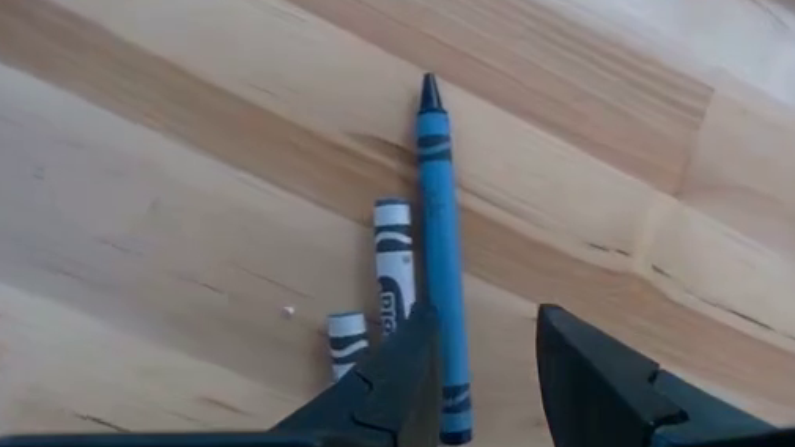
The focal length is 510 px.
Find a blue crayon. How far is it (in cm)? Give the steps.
Pixel: (444, 282)
Edges: (429, 74), (456, 445)
Size in pixels = √((456 − 429)² + (445 − 74)²) = 372 px
True size ≈ 9.3 cm
Distance = focal length × true size / size in pixels = 510 × 9.3 / 372 = 12.8 cm
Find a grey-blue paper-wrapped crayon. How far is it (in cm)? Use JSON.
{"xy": [392, 213], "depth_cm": 12.4}
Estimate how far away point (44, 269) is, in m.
0.112
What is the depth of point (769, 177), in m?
0.153
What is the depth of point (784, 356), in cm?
14.9
